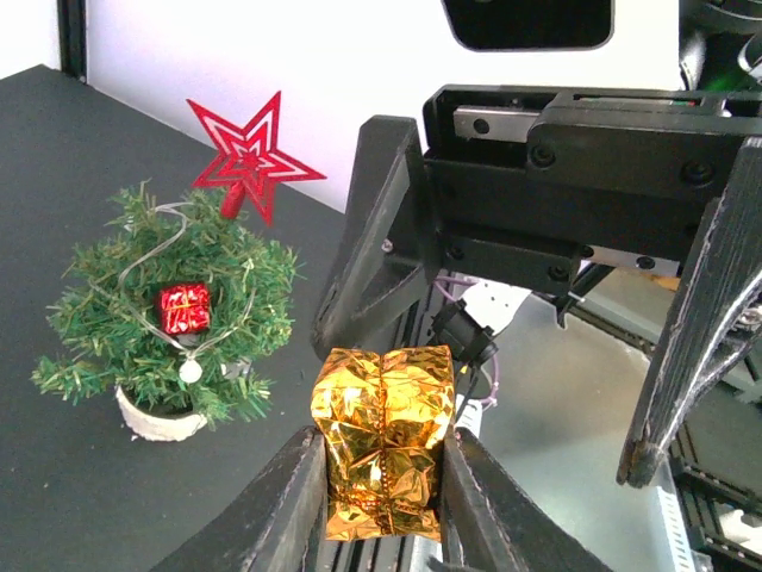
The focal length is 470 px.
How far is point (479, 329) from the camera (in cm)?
59.0
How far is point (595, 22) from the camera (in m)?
0.117
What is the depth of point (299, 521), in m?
0.069
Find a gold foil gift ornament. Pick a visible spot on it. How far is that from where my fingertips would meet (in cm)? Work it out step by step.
Where the fingertips would meet: at (385, 451), depth ≈ 9.6 cm
Gold foil gift ornament: at (382, 408), depth ≈ 9.0 cm
Forward = object depth - fingertip depth = 9.0 - 9.6 = -0.6 cm
Right of the fingertips ≈ -0.1 cm
Down from the fingertips ≈ -1.0 cm
Straight-line distance = sqrt(forward^2 + right^2 + down^2) = sqrt((-0.6)^2 + (-0.1)^2 + (-1.0)^2) = 1.2 cm
